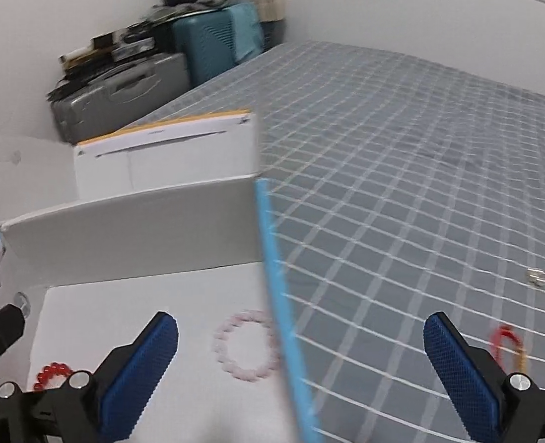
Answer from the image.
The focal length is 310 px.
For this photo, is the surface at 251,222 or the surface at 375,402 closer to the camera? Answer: The surface at 375,402, I think.
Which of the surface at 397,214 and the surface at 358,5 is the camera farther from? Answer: Farther: the surface at 358,5
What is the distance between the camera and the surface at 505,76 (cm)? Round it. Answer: Close to 76 cm.
